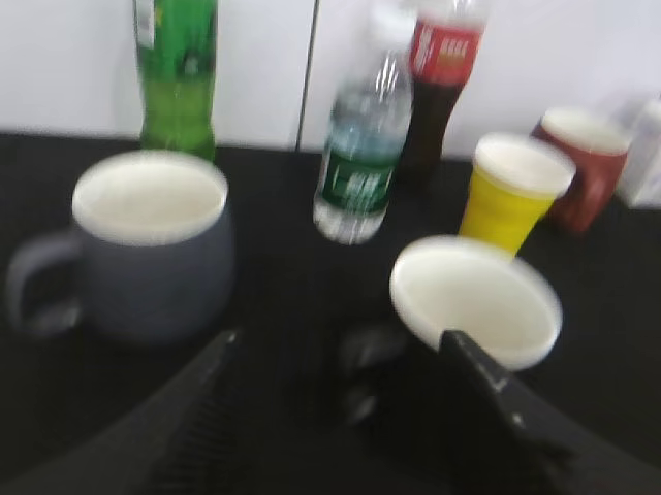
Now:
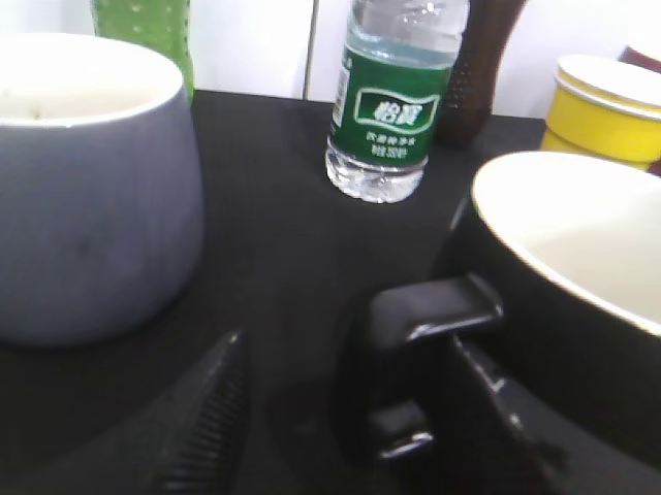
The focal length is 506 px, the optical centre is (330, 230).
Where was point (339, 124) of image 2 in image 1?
[323, 185]
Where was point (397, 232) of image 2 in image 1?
[362, 264]
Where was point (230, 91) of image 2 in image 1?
[241, 141]
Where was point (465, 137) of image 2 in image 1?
[420, 183]
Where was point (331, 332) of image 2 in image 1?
[315, 337]
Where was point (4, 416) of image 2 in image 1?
[131, 388]
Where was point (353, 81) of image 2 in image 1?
[333, 160]
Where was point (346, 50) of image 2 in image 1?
[328, 139]
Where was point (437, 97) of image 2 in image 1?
[392, 167]
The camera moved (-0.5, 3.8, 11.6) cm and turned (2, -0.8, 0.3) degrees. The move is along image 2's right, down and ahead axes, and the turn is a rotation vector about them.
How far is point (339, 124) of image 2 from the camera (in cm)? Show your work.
In image 1: (323, 185)
Lens distortion: small
Corrected for the turn = (323, 185) rotated by (-2, 0.8, -0.3) degrees = (330, 203)
Disparity in y = 203 - 124 = 79 px
Pixels from centre = 203 - 230 = -27 px
Depth = (focal length × move down - pixels from centre × move ahead) / disparity = (506 × 3.8 - (-27) × 11.6) / 79 = (1922.8 - (-313.2)) / 79 = 2236 / 79 = 28.3 cm
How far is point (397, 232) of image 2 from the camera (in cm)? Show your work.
In image 1: (362, 264)
Lens distortion: small
Corrected for the turn = (362, 264) rotated by (-2, 0.8, -0.3) degrees = (369, 282)
Disparity in y = 282 - 232 = 50 px
Pixels from centre = 282 - 230 = 52 px
Depth = (focal length × move down - pixels from centre × move ahead) / disparity = (506 × 3.8 - 52 × 11.6) / 50 = (1922.8 - 603.2) / 50 = 1319.6 / 50 = 26.4 cm
